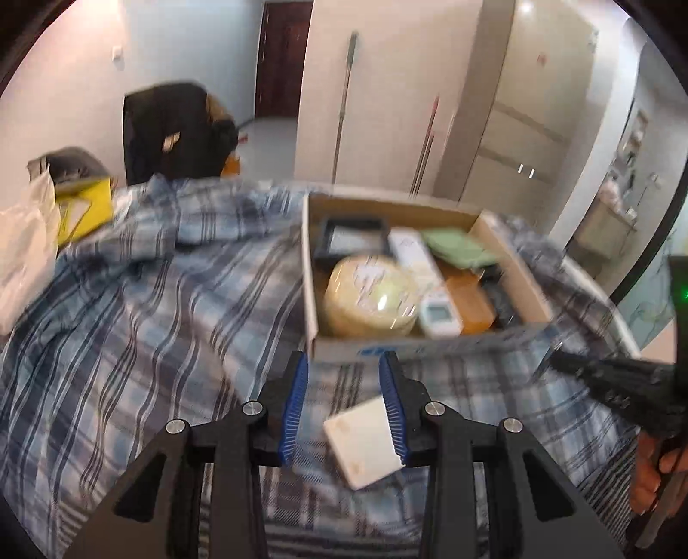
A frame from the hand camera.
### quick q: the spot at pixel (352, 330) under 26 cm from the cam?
yes

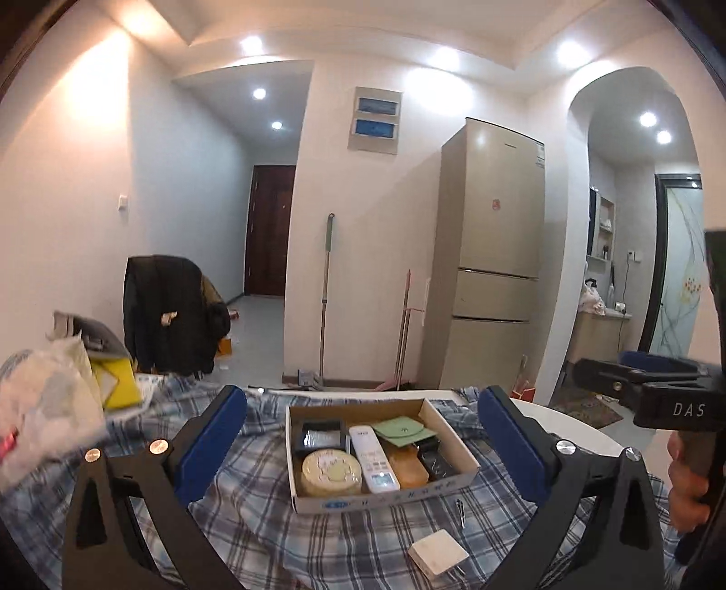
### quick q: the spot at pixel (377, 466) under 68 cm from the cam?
yes

